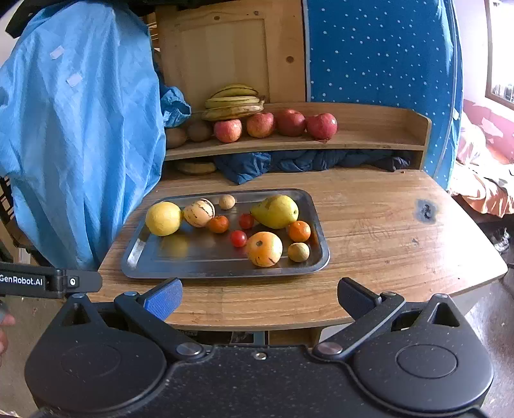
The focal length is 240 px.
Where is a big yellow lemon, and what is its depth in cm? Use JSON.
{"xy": [163, 219], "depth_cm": 34.8}
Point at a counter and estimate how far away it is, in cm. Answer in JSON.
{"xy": [385, 225], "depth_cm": 36.0}
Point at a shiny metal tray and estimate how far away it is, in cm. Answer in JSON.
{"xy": [141, 253], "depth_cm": 34.5}
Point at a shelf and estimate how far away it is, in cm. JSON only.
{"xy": [369, 138], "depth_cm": 49.8}
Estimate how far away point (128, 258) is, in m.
0.32
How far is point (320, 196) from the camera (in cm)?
43.9
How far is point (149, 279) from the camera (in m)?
0.30
